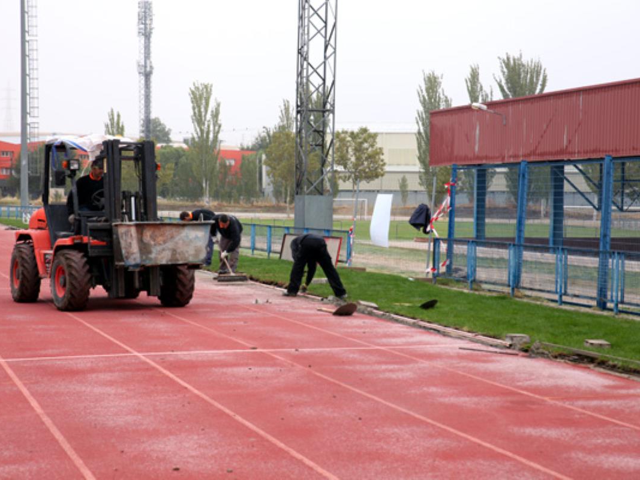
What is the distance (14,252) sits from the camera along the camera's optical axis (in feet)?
55.5

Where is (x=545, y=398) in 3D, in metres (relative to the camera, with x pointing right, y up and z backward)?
(2.27, -1.59, -9.28)

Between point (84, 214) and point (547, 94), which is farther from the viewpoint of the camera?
point (547, 94)

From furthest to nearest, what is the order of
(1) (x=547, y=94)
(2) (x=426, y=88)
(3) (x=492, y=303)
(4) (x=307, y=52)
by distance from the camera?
1. (2) (x=426, y=88)
2. (4) (x=307, y=52)
3. (1) (x=547, y=94)
4. (3) (x=492, y=303)

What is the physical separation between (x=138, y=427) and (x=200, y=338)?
195 inches

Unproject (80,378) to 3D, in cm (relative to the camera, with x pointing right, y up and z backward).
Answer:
(-253, -146, -968)

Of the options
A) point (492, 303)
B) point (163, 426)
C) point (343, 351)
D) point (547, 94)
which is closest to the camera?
point (163, 426)

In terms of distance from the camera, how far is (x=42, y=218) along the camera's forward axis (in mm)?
16742

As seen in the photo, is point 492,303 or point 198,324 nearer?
point 198,324

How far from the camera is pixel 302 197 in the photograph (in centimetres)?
2969

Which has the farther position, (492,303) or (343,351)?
(492,303)

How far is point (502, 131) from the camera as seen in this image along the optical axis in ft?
75.2

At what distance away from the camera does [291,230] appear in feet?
97.0

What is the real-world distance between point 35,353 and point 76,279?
3.62m

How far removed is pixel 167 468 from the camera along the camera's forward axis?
6.47 m

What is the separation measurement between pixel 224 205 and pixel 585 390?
67.8m

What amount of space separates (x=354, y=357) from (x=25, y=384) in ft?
13.1

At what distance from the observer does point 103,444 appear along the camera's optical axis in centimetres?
709

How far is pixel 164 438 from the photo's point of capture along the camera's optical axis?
7.30 metres

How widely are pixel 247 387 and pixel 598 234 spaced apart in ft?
68.1

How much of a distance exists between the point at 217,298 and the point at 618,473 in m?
12.2

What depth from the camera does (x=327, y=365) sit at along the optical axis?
35.5 ft

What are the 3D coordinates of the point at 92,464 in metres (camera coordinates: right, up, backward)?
(-1.62, -1.60, -6.56)
